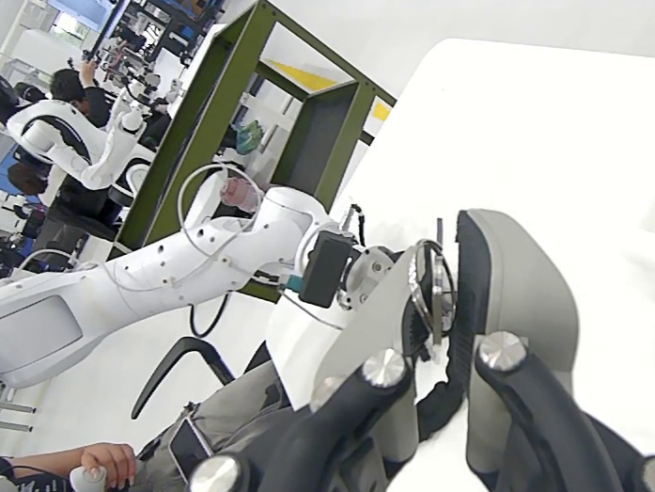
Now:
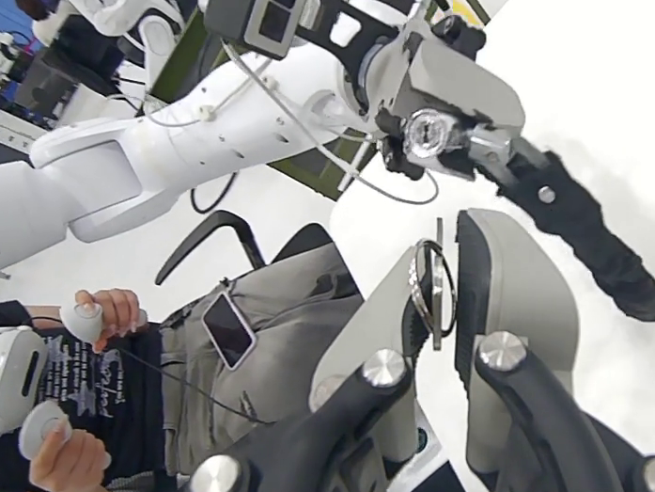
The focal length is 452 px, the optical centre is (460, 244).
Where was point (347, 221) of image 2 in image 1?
[278, 333]
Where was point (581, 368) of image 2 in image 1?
[458, 446]
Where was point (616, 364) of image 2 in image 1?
hidden
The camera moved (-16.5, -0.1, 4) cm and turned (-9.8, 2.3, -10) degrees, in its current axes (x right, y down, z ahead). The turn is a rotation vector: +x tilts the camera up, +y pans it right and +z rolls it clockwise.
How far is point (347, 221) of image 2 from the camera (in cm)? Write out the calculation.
In image 1: (278, 333)
Lens distortion: small
Corrected for the turn = (278, 333) rotated by (9.8, -2.3, 10) degrees = (253, 221)
Shift in x = 253 − 347 = -94 px
Pixels from centre = 253 − 460 = -207 px
Depth = (focal length × move right − pixels from centre × move ahead) / shift = (452 × (-16.5) − (-207) × 4) / (-94) = (-7458 − (-828)) / (-94) = -6630 / (-94) = 70.5 cm
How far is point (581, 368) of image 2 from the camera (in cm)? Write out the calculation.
In image 1: (458, 446)
Lens distortion: small
Corrected for the turn = (458, 446) rotated by (9.8, -2.3, 10) degrees = (414, 355)
Shift in x = 414 − 581 = -167 px
Pixels from centre = 414 − 460 = -46 px
Depth = (focal length × move right − pixels from centre × move ahead) / shift = (452 × (-16.5) − (-46) × 4) / (-167) = (-7458 − (-184)) / (-167) = -7274 / (-167) = 43.6 cm
